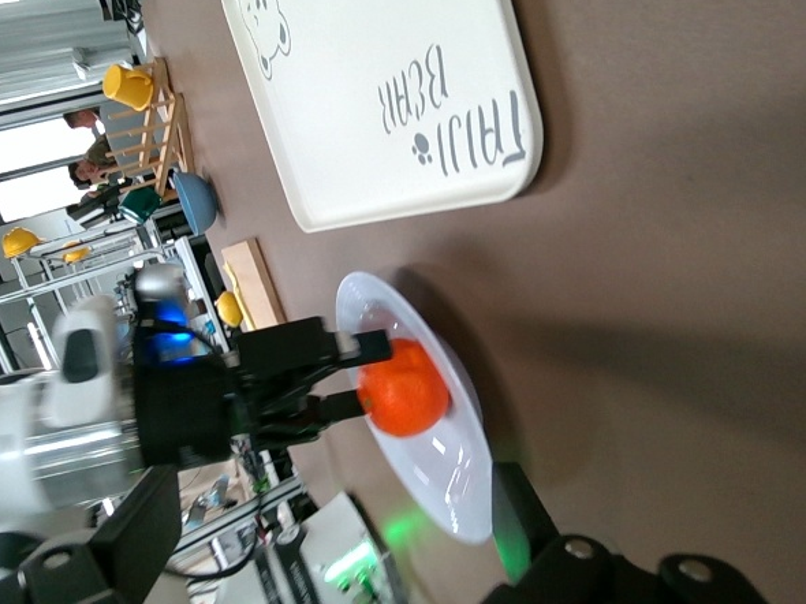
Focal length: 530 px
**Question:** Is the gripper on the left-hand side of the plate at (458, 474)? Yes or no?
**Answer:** yes

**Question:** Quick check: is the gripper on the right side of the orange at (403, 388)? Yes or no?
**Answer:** no

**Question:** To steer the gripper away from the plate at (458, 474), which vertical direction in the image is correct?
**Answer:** up

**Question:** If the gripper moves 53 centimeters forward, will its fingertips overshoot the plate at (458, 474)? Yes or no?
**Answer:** yes

